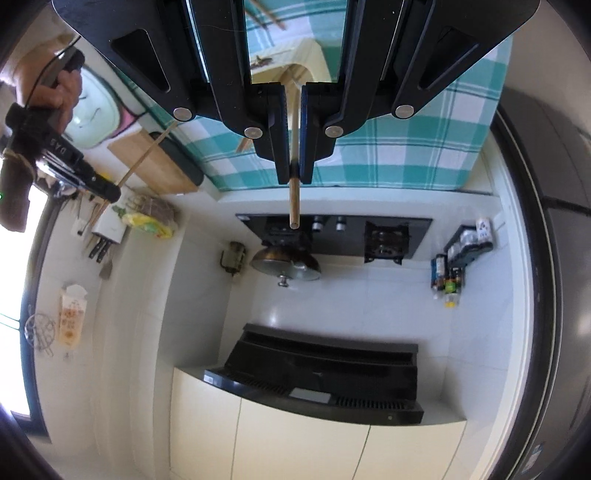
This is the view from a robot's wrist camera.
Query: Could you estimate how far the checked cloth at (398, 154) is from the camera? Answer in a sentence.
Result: Along the camera's viewing axis, the checked cloth at (398, 154) is 20.9 inches out.
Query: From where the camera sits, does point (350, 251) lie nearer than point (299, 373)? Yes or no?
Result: no
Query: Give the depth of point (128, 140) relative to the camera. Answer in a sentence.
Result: The estimated depth of point (128, 140) from the camera is 19.1 inches.
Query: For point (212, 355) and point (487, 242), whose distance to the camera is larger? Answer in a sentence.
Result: Of point (212, 355) and point (487, 242), the more remote from the camera is point (212, 355).
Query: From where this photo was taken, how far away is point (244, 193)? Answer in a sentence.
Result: The photo places point (244, 193) at a depth of 31.7 inches.
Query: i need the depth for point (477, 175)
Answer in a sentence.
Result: The scene depth at point (477, 175) is 23.0 inches.
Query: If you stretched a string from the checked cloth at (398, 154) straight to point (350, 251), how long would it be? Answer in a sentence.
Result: As the crow flies, the checked cloth at (398, 154) to point (350, 251) is 24.7 inches.
